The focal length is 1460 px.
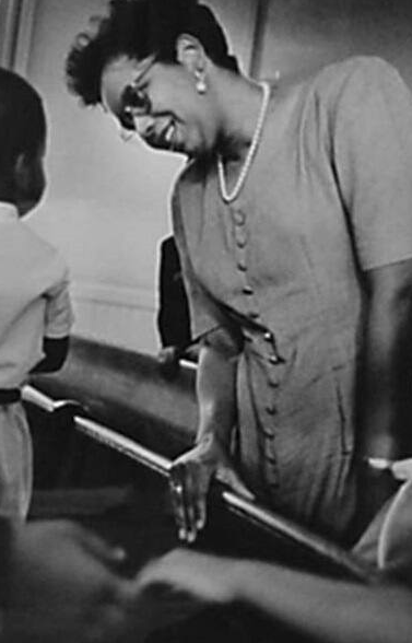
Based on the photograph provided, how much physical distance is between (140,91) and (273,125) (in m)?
0.22

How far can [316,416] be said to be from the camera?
2.33m

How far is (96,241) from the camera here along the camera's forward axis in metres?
2.22

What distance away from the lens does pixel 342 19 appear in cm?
232

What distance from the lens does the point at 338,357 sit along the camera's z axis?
2326 mm

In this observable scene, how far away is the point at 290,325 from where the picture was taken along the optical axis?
7.58 feet

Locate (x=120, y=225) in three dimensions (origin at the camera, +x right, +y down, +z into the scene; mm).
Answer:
(-130, -146, 2234)

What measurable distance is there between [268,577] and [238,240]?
1.76 feet

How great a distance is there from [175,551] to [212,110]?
69cm

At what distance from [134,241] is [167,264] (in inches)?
2.5

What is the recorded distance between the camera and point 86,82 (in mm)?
2219

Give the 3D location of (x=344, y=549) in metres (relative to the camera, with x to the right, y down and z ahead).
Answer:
(0.22, 0.37, 2.35)

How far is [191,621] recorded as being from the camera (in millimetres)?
2274

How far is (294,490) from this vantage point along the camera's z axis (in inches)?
91.8

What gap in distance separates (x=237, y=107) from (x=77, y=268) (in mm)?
360

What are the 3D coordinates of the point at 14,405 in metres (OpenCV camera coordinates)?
(-0.29, 0.13, 2.19)

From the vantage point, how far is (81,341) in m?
2.22

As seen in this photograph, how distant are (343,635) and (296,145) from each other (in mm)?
790
